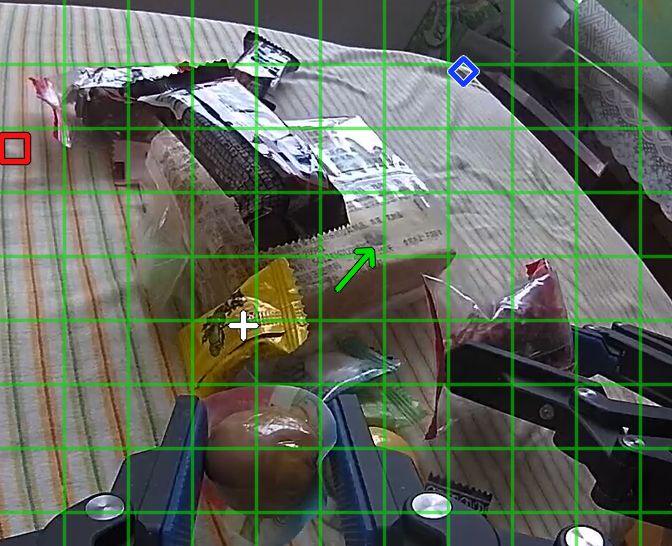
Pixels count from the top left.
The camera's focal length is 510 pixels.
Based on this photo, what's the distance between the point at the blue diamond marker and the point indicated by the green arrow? approx 42.9 centimeters
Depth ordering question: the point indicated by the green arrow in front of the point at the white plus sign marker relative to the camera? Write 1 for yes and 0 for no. 0
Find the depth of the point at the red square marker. 17.6 centimeters or so.
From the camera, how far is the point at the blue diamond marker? Close to 52.7 centimeters.
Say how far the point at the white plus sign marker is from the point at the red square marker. I get 13.3 centimeters.
